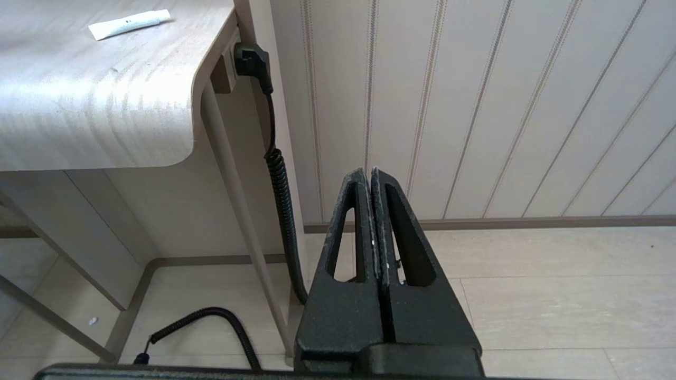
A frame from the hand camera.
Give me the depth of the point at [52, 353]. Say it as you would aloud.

Nine hundred thirty-three millimetres.

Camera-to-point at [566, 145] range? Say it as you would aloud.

Eight hundred ninety-six millimetres.

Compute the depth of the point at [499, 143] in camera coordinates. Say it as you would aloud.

Eight hundred ninety millimetres.

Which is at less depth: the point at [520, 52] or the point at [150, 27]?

The point at [150, 27].

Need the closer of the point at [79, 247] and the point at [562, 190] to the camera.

The point at [79, 247].

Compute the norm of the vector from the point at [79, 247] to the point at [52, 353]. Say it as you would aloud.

Three hundred eighty-three millimetres.

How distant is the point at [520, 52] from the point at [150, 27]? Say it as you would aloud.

Six hundred eighty-six millimetres.

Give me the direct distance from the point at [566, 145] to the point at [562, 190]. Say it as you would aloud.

One hundred ninety-eight millimetres.

